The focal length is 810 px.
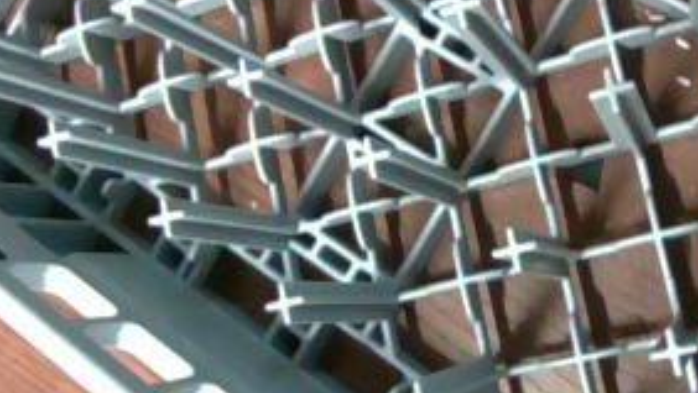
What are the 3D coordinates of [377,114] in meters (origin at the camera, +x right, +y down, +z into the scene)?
(0.013, -0.033, 0.336)

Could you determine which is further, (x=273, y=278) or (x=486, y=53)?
(x=273, y=278)

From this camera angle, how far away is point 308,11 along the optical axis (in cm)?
36.7

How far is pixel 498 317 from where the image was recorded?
0.318m

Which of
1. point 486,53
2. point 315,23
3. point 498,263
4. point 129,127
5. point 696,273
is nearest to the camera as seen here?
point 486,53

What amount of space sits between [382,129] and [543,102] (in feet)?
0.218

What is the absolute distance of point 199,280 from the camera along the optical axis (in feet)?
1.209

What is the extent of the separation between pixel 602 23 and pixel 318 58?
0.124 metres

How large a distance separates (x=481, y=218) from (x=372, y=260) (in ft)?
0.156

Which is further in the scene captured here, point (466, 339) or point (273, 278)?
point (273, 278)

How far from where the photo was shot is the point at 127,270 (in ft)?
1.171

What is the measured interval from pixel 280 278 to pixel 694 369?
0.565ft

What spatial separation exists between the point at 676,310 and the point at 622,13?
11.8 centimetres

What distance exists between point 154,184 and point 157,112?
0.130 ft

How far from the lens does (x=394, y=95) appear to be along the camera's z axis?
1.133 feet

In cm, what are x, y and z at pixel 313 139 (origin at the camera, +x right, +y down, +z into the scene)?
(-1.4, -2.4, 35.5)

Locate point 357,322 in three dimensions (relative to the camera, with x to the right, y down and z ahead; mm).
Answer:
(4, 47, 303)

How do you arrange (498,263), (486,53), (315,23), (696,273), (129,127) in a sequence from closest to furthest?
(486,53) → (696,273) → (498,263) → (315,23) → (129,127)

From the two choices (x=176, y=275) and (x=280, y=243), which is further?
(x=176, y=275)

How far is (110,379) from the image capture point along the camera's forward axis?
27.2cm

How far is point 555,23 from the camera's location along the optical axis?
12.24 inches

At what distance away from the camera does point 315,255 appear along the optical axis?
0.341 meters

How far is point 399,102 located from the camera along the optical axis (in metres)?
0.329
